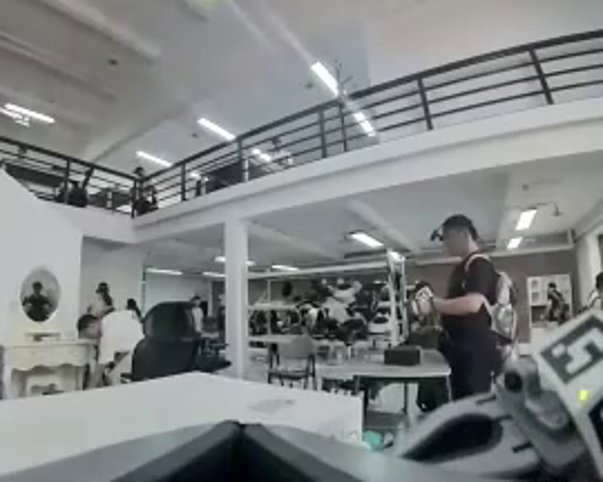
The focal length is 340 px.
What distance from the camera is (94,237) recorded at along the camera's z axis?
4.934 m

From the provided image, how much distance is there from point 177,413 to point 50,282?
3.812 metres

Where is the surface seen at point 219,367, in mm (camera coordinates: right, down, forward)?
(-993, 1601, 3979)

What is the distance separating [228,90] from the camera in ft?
20.296

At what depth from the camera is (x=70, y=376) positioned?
2.905 meters

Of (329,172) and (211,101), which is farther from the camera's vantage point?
(211,101)

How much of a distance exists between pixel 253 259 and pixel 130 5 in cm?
489.6

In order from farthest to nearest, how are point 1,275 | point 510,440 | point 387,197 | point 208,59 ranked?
point 208,59, point 387,197, point 1,275, point 510,440

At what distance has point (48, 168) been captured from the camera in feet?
15.488

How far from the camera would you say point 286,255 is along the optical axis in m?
6.300

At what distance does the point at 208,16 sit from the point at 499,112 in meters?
4.430

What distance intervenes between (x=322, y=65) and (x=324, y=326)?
467.3 centimetres

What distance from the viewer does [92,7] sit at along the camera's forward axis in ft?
13.942

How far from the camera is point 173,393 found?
35.6 cm

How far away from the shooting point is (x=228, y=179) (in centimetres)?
529.1

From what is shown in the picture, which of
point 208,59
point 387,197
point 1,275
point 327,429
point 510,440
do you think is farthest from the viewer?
point 208,59

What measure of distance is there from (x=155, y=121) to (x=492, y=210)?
6.338 m

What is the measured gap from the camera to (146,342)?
1185mm

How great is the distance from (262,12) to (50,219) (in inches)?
172.87

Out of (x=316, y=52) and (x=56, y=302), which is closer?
(x=56, y=302)

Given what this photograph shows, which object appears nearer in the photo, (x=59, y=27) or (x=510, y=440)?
(x=510, y=440)

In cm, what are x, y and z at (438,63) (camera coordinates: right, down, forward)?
(167.4, -208.3, 377.2)

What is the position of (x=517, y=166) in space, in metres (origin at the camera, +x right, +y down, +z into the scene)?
(2.085, -0.722, 3.086)
